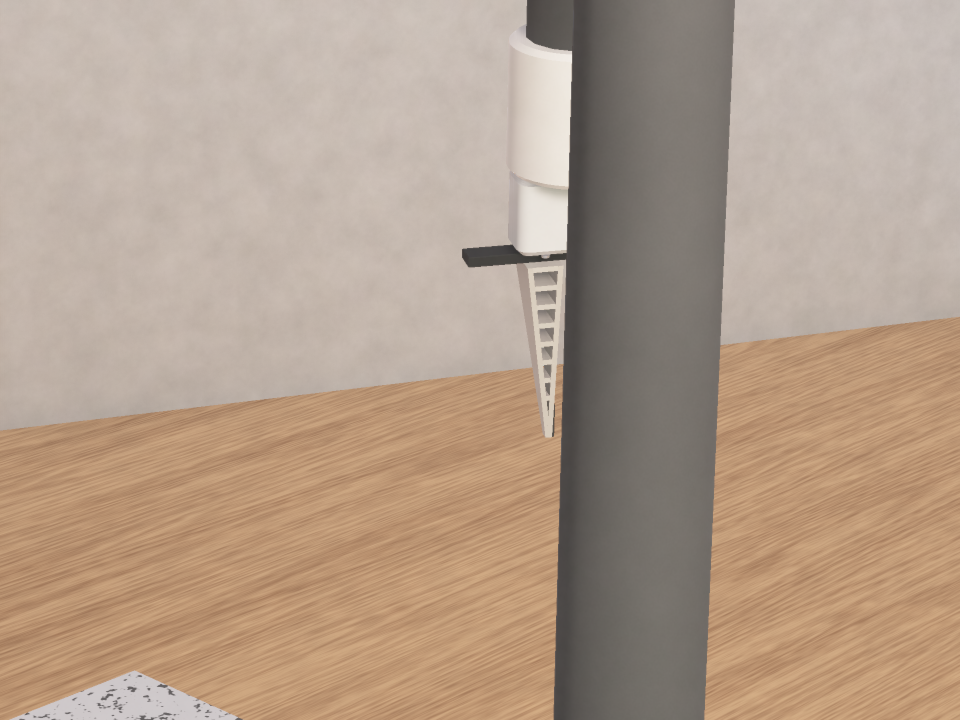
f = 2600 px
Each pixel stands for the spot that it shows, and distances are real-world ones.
Measured point to point, point (158, 125) and point (286, 33) are 0.8 feet apart.
The camera sees point (241, 293) at a depth of 13.0 feet.
Point (158, 125) appears at a camera distance of 12.6 feet.
The range from the camera to point (286, 33) is 12.7 feet.
Measured from the camera, point (941, 567) is 11.3 feet away.
The picture puts point (24, 226) at a depth of 12.5 feet.
The distance from the camera to point (278, 4) is 12.7 feet.
